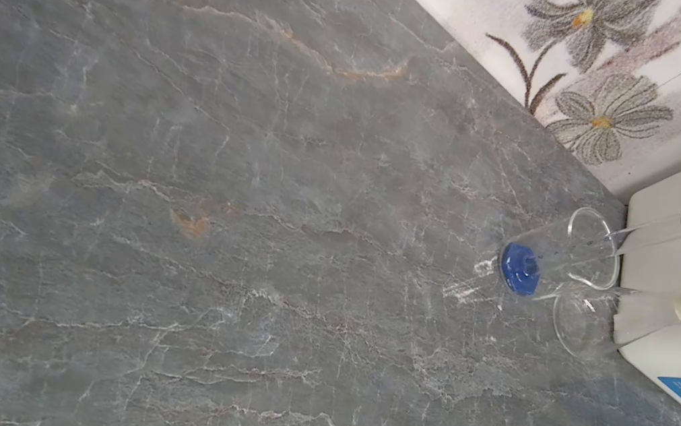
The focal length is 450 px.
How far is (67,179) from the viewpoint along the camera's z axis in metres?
0.233

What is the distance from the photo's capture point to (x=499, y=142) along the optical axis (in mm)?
426

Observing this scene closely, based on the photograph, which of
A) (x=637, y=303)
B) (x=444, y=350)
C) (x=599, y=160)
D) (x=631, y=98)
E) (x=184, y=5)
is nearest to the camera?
(x=184, y=5)

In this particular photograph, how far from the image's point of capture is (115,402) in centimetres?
21.1

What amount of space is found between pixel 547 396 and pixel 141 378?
310 mm

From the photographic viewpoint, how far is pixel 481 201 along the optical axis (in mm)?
387

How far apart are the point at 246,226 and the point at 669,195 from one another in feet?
1.438

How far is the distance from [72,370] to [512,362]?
30.2 centimetres

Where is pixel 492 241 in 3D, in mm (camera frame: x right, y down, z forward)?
(129, 24, 380)

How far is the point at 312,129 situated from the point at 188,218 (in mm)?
108

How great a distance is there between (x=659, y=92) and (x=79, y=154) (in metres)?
0.494

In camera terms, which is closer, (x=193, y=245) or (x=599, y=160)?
(x=193, y=245)

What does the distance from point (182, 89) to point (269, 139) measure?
5.8 centimetres

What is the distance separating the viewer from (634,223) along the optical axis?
0.483 m

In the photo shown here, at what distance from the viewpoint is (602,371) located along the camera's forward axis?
0.401m

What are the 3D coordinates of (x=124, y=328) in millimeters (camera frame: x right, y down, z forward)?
(-109, 55, 224)

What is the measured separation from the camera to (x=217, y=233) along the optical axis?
263 millimetres

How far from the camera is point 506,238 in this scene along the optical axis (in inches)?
15.38

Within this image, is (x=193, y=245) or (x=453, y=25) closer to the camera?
(x=193, y=245)

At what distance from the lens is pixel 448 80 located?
41.5 centimetres

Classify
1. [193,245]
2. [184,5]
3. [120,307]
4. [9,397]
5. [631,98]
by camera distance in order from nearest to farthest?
1. [9,397]
2. [120,307]
3. [193,245]
4. [184,5]
5. [631,98]

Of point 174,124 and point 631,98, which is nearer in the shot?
point 174,124

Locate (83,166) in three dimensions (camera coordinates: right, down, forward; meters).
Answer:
(-0.133, -0.021, 0.239)
